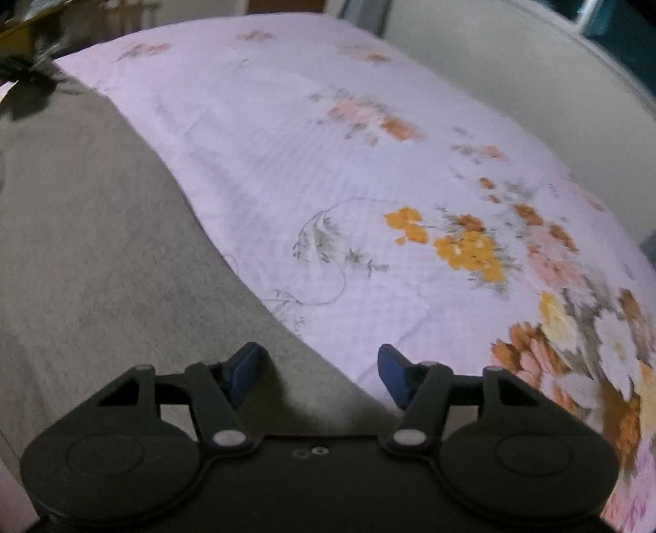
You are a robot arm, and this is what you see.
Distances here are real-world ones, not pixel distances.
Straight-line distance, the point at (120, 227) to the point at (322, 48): 638mm.
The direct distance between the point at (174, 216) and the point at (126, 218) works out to 36mm.
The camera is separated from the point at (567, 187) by 431mm.
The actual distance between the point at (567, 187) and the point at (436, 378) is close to 606mm.
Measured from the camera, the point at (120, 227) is 168mm away.
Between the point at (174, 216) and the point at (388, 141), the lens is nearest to the point at (174, 216).
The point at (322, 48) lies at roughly 547mm from the camera.
